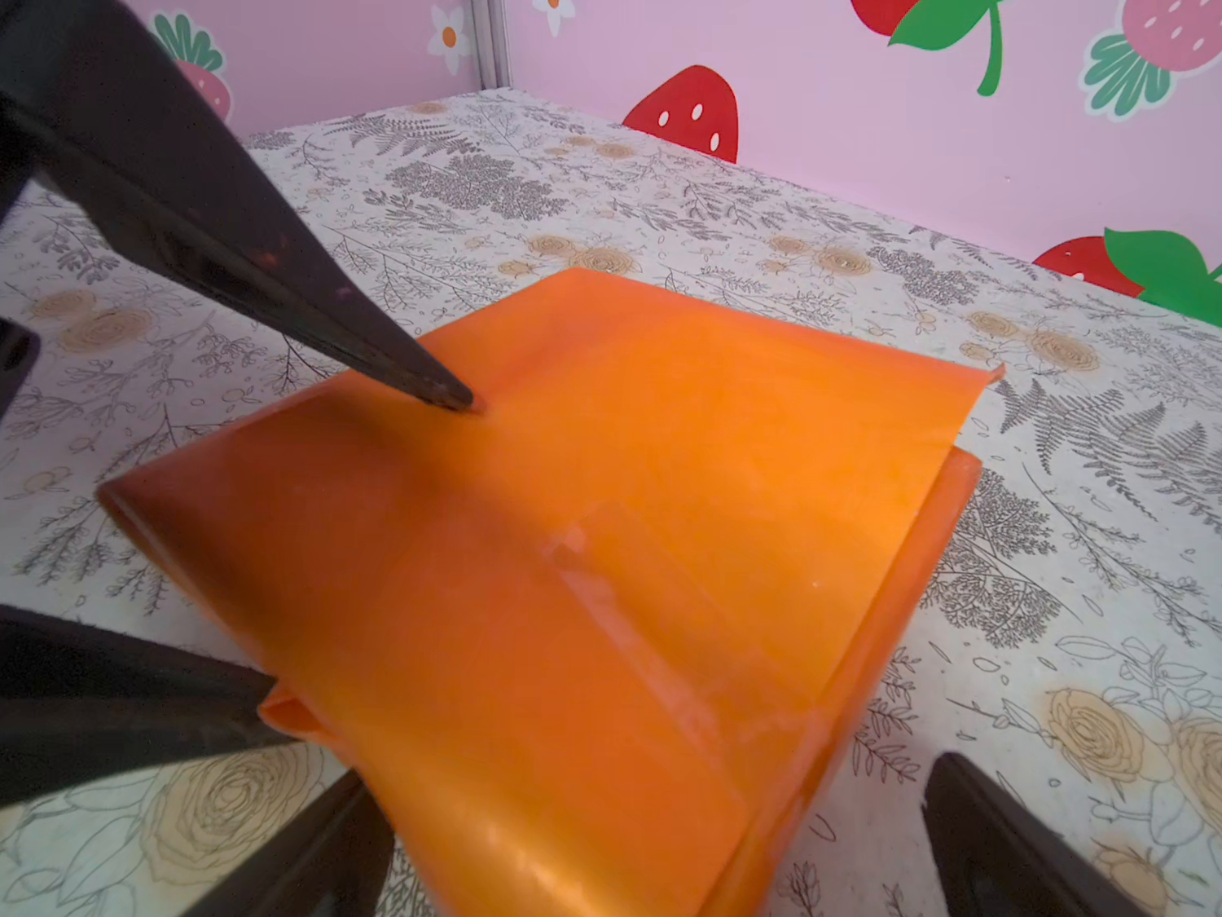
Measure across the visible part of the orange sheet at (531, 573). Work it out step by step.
Physical span ≈ 14.2 cm
Opposite edges: (231, 425), (849, 730)
Apparent span = sqrt((849 - 231)^2 + (730 - 425)^2) = 689 px
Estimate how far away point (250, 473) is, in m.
0.115
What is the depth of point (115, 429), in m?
0.231
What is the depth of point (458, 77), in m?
0.662
